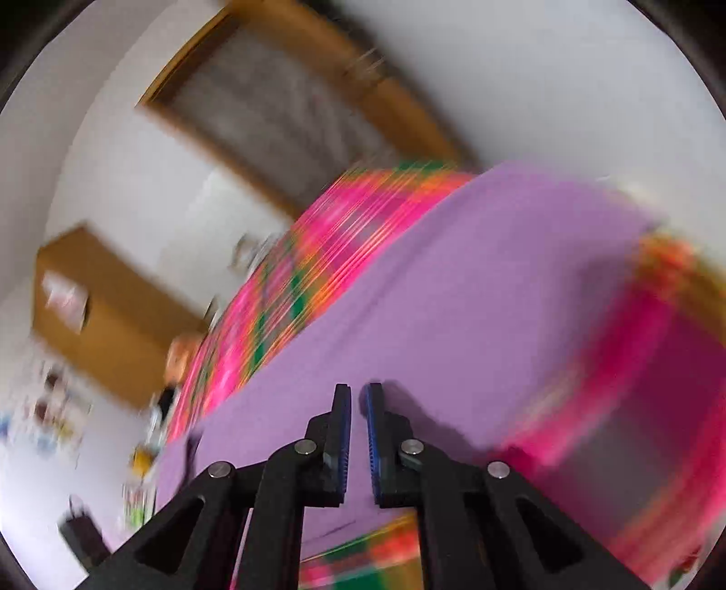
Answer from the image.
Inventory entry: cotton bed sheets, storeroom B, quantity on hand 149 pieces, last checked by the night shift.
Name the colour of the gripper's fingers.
Black

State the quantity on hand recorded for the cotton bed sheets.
149 pieces

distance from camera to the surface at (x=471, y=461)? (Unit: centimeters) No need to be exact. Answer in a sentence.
Relative to the camera, the surface at (x=471, y=461) sits at a depth of 9 cm.

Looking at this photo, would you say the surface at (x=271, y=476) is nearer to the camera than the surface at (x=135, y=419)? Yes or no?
Yes.

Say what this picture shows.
A black two-fingered gripper is pointed at a purple cloth lying on brightly coloured plaid fabric in a room with pale walls.

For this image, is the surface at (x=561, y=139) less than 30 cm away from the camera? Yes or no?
No.

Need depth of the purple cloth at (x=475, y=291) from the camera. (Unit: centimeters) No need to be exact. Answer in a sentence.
Looking through the camera, the purple cloth at (x=475, y=291) is about 13 cm away.

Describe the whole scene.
The view is tilted and blurry in places, with a black gripper at the bottom in front of a plain purple cloth. The cloth lies over a plaid fabric with pink, green and orange in it. Behind them are pale walls, a wooden-framed panel, a brown board-like shape and some blurry small items on the left.

